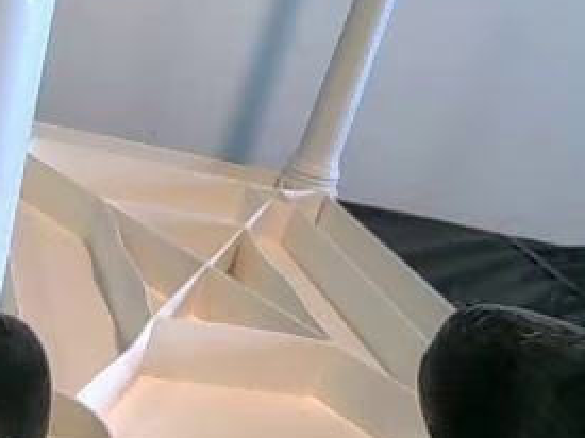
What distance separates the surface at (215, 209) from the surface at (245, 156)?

9.6 inches.

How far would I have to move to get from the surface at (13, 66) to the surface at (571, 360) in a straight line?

5.8 inches.

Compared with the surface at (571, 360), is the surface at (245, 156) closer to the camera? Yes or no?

No.

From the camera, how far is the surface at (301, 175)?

30.7 inches.

